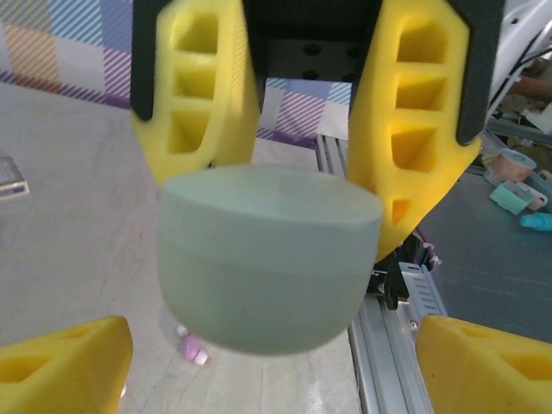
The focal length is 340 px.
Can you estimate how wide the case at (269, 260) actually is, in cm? 3.3 cm
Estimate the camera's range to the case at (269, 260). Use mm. 44 mm
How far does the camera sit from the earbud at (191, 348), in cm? 30.2 cm
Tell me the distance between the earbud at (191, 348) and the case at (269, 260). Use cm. 29.3 cm
